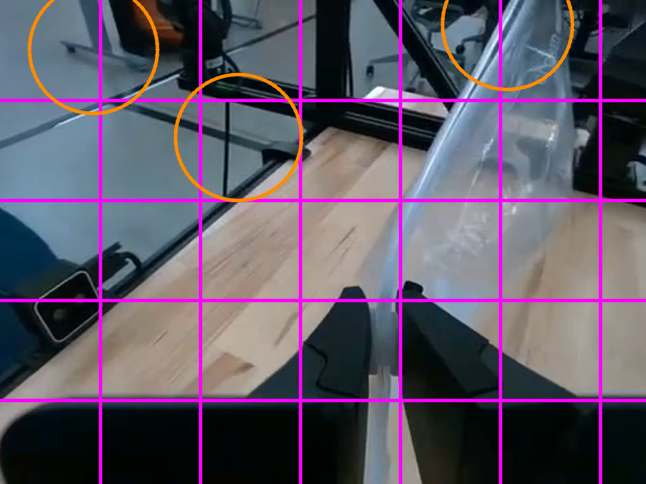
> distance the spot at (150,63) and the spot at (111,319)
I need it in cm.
About 284.2 centimeters apart.
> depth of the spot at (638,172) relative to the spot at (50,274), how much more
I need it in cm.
Around 17.2 centimeters deeper.
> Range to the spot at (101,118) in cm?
221.8 centimeters, roughly.
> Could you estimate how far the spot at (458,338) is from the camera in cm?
It's roughly 7.6 centimeters from the lens.
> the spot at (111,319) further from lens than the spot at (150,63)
no
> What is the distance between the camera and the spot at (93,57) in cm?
Depth: 291.1 centimeters.
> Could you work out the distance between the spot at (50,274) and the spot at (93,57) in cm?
Looks like 316.8 centimeters.
